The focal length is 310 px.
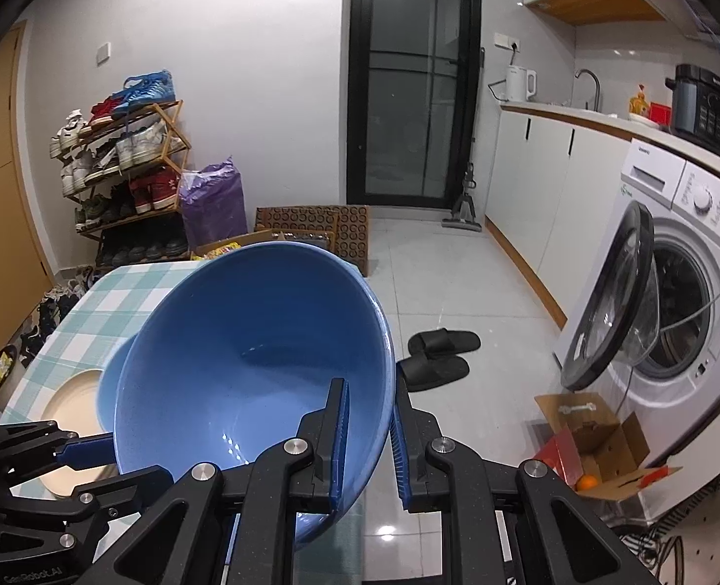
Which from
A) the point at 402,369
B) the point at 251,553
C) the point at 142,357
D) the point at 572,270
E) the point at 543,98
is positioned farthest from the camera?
the point at 543,98

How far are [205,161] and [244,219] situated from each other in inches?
13.22

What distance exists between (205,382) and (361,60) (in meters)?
1.869

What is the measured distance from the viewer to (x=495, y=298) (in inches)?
50.66

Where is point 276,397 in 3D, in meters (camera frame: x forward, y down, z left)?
(0.187, 0.068, 0.056)

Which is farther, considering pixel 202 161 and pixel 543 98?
pixel 543 98

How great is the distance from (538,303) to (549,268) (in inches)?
7.13

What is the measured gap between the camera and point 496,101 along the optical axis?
1470 mm

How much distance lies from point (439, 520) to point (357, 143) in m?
1.872

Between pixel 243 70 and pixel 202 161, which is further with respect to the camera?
pixel 202 161

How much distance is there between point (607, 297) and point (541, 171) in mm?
803

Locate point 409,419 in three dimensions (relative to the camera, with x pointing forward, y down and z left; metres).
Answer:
(0.092, 0.041, -0.016)

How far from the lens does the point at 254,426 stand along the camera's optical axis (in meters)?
0.177

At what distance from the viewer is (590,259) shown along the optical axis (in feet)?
2.893

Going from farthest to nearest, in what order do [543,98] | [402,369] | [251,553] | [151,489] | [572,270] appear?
1. [543,98]
2. [572,270]
3. [402,369]
4. [151,489]
5. [251,553]

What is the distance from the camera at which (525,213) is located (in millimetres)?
1378

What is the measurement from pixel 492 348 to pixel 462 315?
0.204 metres

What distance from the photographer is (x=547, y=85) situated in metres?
1.297

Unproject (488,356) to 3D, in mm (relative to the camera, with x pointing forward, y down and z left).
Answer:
(999, 223, -458)

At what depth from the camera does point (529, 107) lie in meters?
1.173

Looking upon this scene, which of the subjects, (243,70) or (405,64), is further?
(405,64)

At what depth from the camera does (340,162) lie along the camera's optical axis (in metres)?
1.217

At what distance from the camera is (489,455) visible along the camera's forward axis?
2.274ft
